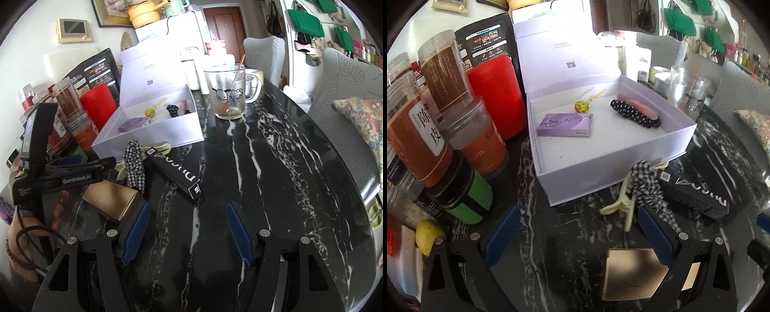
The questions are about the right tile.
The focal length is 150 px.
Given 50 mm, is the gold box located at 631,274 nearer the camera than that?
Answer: No.
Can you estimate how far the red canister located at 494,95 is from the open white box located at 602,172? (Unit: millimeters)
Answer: 199
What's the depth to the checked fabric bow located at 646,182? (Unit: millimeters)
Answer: 129
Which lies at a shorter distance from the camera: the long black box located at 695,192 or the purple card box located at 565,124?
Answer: long black box
